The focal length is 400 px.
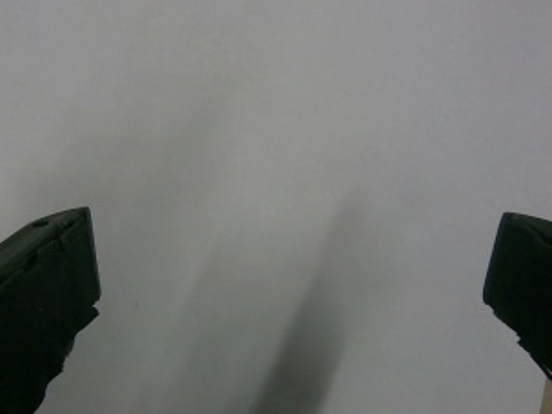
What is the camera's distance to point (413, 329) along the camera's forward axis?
0.149 meters

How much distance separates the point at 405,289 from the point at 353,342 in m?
0.029

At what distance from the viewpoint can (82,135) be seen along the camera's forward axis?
0.150 metres

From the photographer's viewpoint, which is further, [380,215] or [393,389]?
[380,215]

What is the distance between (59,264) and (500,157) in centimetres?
18.1

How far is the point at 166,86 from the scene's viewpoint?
6.41 inches

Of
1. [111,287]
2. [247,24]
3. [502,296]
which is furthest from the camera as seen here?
[247,24]

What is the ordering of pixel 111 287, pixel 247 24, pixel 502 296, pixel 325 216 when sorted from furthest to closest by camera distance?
pixel 247 24 > pixel 325 216 > pixel 111 287 > pixel 502 296

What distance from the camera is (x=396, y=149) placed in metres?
0.173

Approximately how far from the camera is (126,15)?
0.559 feet

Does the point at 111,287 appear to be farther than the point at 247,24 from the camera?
No

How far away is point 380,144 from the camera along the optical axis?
0.564ft

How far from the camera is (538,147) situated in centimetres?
18.6

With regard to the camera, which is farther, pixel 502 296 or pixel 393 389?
pixel 393 389

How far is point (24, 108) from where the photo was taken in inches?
5.88

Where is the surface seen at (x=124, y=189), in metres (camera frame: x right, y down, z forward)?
(-0.058, -0.007, 0.146)

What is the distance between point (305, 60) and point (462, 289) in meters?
0.117

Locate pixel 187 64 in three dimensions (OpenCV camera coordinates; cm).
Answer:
(-3.8, -6.1, 16.8)

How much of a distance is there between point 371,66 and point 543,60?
0.091 meters

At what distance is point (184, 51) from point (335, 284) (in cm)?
11.6

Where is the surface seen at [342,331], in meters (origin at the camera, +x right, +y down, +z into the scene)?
(0.024, 0.045, 0.145)

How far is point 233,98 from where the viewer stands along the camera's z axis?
0.546 feet

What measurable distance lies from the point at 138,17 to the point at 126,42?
15 millimetres
